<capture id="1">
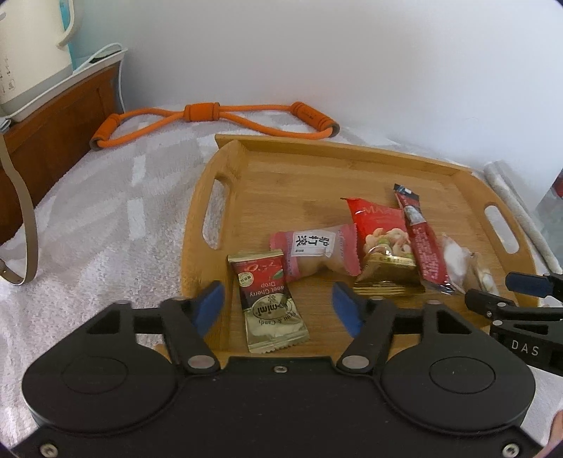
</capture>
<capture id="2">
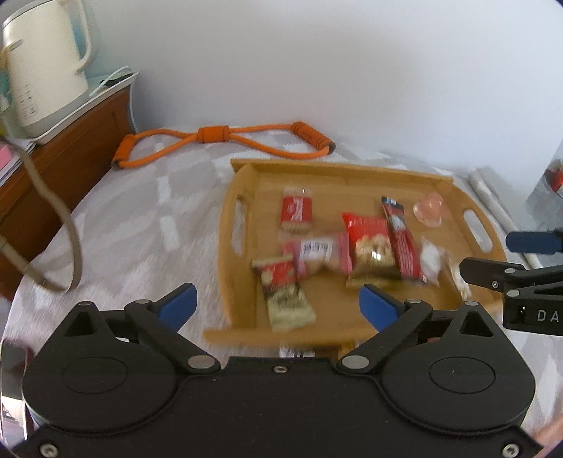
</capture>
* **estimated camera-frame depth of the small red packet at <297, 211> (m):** 0.314
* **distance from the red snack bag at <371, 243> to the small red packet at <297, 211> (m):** 0.100
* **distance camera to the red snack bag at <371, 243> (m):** 0.249
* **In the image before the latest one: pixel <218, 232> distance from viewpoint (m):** 0.214
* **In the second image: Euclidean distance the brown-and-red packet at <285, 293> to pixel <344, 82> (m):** 0.406
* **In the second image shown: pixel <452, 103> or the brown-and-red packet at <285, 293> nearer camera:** brown-and-red packet at <285, 293>
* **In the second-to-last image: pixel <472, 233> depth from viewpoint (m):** 0.256
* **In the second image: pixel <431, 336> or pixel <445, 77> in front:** pixel <431, 336>
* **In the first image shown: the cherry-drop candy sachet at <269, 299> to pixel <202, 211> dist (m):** 0.085
